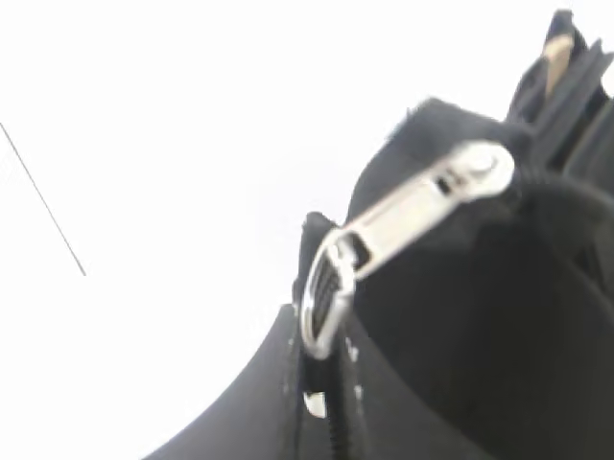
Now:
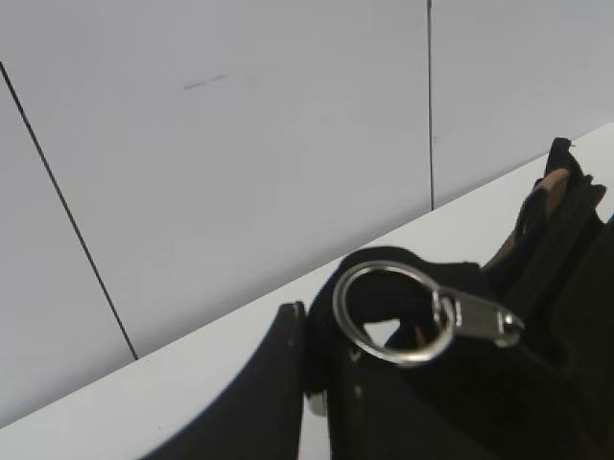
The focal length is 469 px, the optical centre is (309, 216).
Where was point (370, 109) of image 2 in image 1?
out of view
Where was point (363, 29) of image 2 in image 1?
out of view
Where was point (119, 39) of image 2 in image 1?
out of view
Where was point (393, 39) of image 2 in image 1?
out of view
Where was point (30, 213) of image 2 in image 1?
out of view
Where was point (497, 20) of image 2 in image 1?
out of view
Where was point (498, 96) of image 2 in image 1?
out of view
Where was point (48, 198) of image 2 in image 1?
out of view
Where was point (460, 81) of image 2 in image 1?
out of view
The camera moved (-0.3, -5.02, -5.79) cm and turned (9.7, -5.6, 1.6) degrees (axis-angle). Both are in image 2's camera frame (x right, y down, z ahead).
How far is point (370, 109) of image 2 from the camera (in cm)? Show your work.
In image 1: out of view, so can't triangulate
Depth by eye ≈ 60.4 cm
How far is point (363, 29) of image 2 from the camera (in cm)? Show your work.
In image 1: out of view, so can't triangulate
Depth by eye ≈ 55.1 cm
